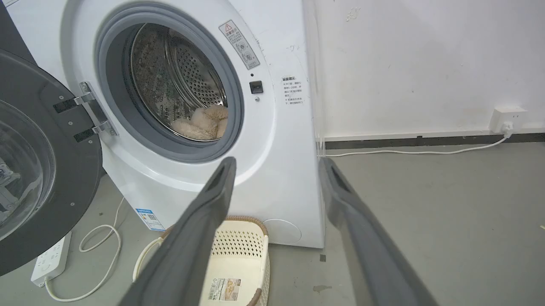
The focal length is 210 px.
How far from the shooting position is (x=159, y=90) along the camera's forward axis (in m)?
0.611

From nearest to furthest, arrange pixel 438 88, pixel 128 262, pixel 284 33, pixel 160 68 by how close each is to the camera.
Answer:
pixel 284 33 < pixel 160 68 < pixel 128 262 < pixel 438 88

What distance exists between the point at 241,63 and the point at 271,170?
0.219m

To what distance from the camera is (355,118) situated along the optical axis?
89.1 cm

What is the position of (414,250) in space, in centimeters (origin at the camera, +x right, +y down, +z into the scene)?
(38.4, 26.9, 54.0)

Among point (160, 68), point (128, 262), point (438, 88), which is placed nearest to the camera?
point (160, 68)

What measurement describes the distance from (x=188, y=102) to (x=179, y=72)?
0.342 ft

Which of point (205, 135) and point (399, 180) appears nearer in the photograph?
point (205, 135)

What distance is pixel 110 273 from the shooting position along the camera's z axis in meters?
0.650

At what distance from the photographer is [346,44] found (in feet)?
2.469

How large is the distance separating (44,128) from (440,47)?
113.0 centimetres

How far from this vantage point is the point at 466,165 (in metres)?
0.745

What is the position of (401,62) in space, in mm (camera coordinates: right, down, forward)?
(472, -319, 740)

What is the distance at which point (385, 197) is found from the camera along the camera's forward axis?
70.5cm

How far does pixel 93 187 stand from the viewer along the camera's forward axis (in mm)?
499

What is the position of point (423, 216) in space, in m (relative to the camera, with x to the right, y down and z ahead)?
(0.464, 0.201, 0.617)

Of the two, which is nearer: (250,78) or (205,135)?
(250,78)

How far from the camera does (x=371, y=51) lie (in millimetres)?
745

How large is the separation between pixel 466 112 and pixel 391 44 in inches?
15.91

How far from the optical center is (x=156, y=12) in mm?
342

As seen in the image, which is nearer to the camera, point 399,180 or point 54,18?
point 54,18

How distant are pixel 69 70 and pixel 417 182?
105.3 cm

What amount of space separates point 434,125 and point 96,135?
1.136 m
